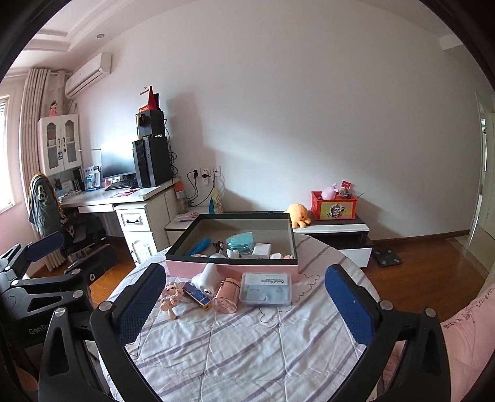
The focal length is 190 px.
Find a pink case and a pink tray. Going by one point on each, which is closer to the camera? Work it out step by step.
Pink case: at (226, 296), depth ≈ 29.7 cm
Pink tray: at (232, 268), depth ≈ 36.2 cm
Depths: 29.7 < 36.2
Answer: pink case
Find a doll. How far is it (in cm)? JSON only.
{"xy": [172, 297], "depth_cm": 29.0}
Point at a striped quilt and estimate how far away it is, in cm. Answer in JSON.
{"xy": [247, 346], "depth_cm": 23.2}
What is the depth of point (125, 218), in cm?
115.7
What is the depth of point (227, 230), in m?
0.591
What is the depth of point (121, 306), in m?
0.062
